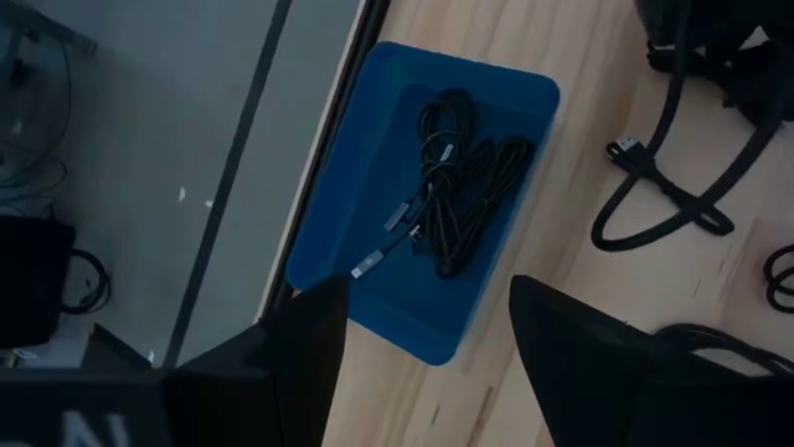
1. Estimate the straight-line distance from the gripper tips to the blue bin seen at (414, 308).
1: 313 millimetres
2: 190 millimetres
1
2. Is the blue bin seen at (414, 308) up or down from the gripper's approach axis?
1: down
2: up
1
